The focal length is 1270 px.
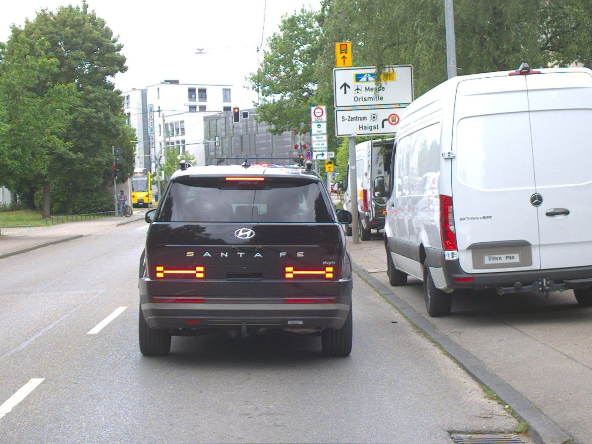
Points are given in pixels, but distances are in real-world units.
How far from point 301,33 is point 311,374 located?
6145 cm

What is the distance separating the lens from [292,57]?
238 ft

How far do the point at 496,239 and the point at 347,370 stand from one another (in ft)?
8.99

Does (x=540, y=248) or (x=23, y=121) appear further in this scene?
(x=23, y=121)

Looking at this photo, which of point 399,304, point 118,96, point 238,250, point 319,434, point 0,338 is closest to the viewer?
point 319,434

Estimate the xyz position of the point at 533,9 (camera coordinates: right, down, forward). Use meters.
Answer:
(5.02, -4.47, 26.87)

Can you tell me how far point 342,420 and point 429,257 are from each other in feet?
21.4

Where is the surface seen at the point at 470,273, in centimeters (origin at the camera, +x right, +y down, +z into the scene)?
(177, 52, 1289)

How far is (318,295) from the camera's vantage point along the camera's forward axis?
34.1 feet

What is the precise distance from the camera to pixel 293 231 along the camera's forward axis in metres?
10.3

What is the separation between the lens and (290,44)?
7049cm

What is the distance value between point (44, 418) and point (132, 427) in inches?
28.1

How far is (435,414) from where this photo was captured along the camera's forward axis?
877 centimetres

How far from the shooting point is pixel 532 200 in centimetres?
1288

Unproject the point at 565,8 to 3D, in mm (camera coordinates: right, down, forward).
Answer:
(5986, -4717, 28249)

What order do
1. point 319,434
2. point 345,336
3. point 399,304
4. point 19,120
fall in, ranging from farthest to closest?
point 19,120 → point 399,304 → point 345,336 → point 319,434

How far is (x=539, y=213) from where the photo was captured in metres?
12.9

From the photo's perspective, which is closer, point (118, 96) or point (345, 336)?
point (345, 336)

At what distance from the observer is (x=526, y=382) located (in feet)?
32.2

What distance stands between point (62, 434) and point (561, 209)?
660cm

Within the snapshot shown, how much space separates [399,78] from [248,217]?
21.9 meters

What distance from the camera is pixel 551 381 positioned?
9.76 m

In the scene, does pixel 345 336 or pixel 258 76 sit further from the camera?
pixel 258 76
